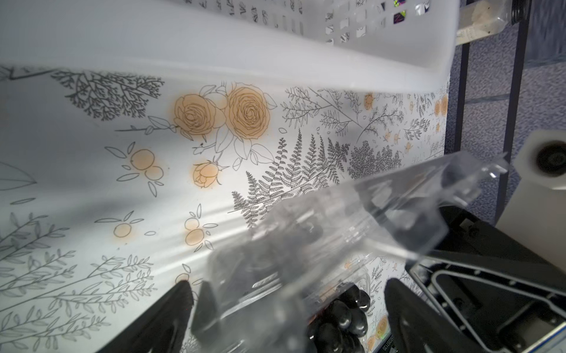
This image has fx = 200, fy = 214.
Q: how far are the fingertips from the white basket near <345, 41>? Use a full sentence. The gap from the gripper tips to the white basket near <345, 41> is around 18 cm.
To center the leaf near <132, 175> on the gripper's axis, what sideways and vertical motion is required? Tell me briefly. The gripper should go 9 cm left and 3 cm up.
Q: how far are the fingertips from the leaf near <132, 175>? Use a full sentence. The gap from the gripper tips to the leaf near <132, 175> is around 11 cm.
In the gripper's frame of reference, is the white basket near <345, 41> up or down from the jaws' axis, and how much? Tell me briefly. Shift 11 cm up.
